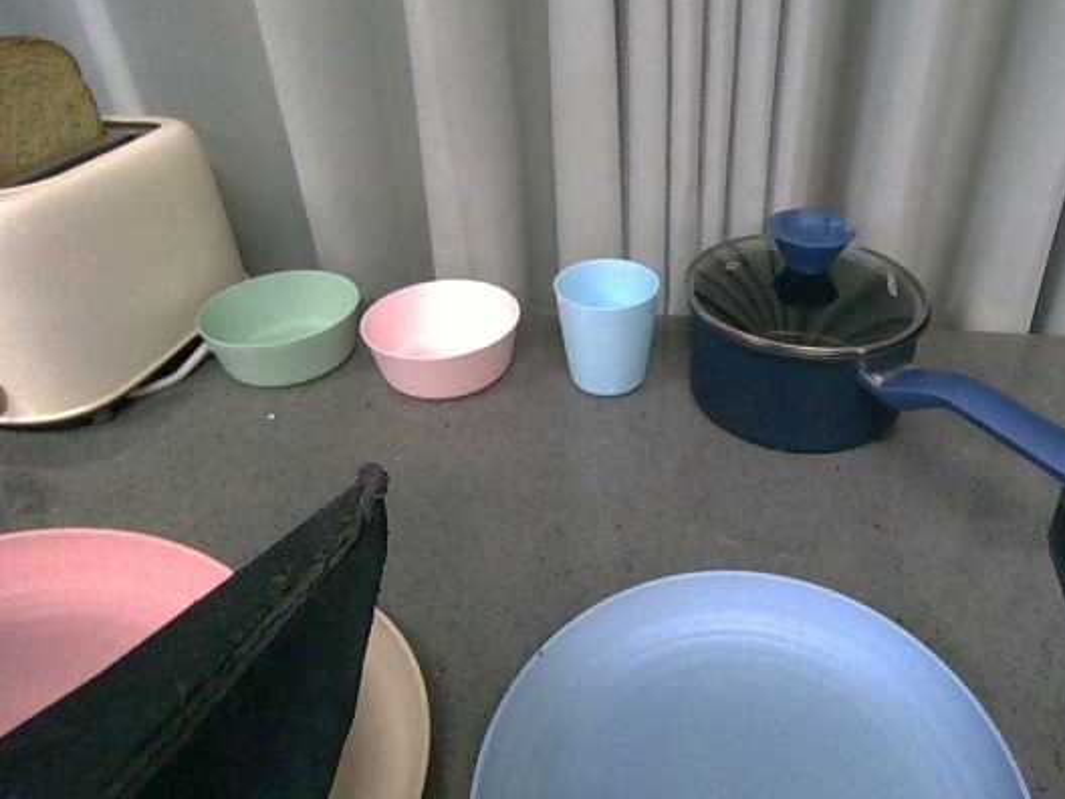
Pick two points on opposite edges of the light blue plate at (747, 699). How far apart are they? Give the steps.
True size ≈ 20.4 cm
Edge pixels: (511, 685), (965, 685)
Apparent size = 965 - 511 = 454 px
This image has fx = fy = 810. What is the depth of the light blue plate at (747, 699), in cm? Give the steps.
Distance from the camera = focal length × true size / apparent size = 810 × 20.4 / 454 = 36.4 cm
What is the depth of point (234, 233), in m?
0.73
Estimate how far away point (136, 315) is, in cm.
57.9
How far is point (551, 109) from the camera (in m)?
0.63
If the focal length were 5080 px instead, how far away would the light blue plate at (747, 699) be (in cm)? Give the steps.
Distance from the camera = focal length × true size / apparent size = 5080 × 20.4 / 454 = 228.3 cm
